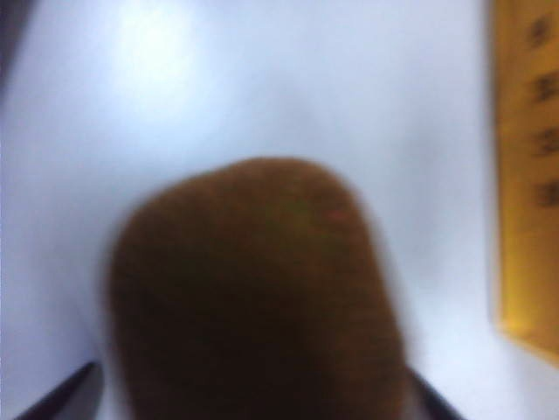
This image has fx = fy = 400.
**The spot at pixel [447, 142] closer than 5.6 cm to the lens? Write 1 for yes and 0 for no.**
0

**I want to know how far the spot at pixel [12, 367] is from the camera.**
Around 10.0 cm

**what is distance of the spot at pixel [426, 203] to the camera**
Around 12.0 cm

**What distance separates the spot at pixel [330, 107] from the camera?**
Around 11.0 cm

